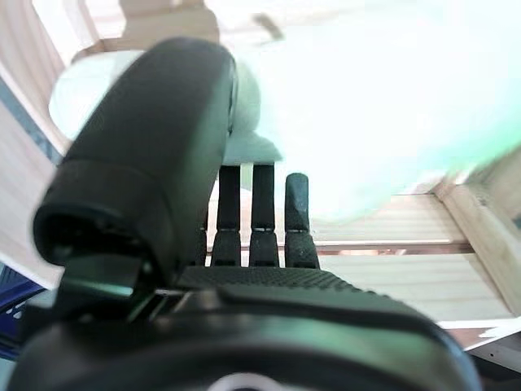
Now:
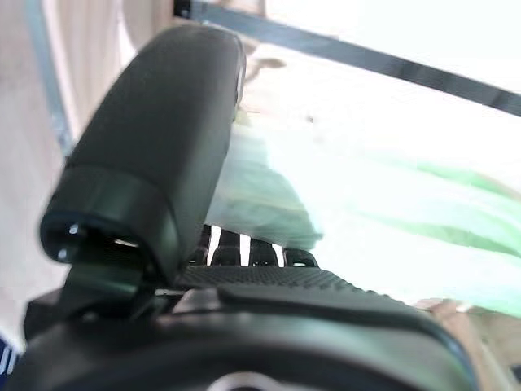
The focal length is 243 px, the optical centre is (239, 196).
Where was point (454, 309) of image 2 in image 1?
[451, 182]
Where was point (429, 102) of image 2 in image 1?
out of view
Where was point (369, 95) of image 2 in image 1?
out of view
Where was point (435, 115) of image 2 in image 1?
out of view
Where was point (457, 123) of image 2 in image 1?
out of view
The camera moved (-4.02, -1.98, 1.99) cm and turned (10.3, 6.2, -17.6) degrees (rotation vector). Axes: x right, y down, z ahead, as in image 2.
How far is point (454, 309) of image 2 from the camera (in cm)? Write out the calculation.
In image 1: (451, 182)
Lens distortion: small
Without the rotation = (451, 182) rotated by (-10.3, -6.2, 17.6) degrees = (402, 282)
Disparity in x = 402 - 454 = -52 px
Pixels from centre = 402 - 239 = 163 px
Depth = (focal length × move right - pixels from centre × move ahead) / disparity = (243 × (-4.02) - 163 × 1.99) / (-52) = (-976.86 - 324.37) / (-52) = -1301.23 / (-52) = 25.0 cm
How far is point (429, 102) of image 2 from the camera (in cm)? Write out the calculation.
In image 1: out of view, so can't triangulate
Depth ≈ 14.6 cm
